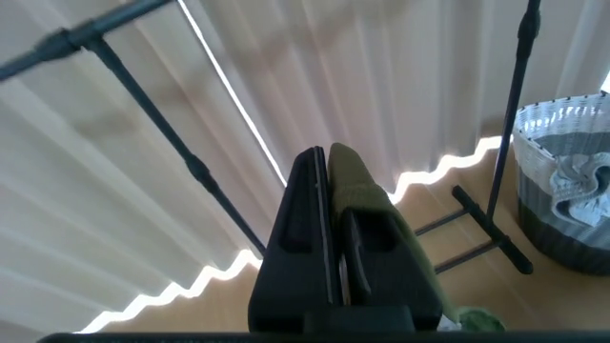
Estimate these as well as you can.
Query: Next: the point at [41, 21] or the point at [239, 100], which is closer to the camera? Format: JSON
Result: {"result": "point at [41, 21]"}
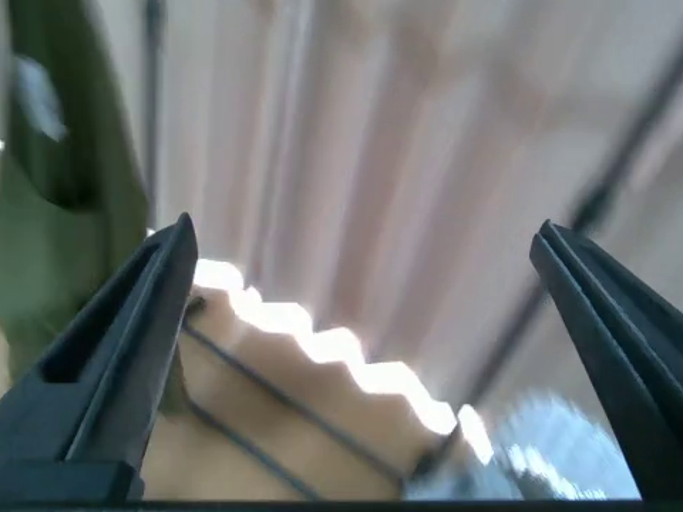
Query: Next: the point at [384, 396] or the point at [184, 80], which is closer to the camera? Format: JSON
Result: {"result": "point at [184, 80]"}
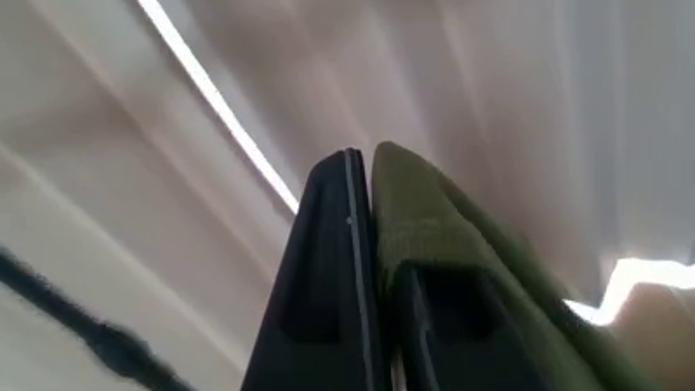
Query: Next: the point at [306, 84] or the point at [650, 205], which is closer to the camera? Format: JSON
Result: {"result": "point at [306, 84]"}
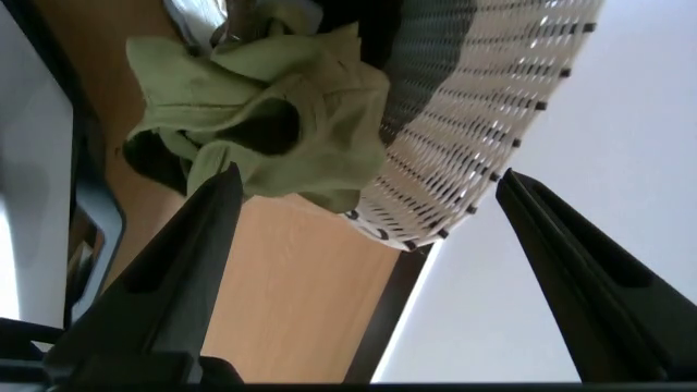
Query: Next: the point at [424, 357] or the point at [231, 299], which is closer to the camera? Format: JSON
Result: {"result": "point at [231, 299]"}
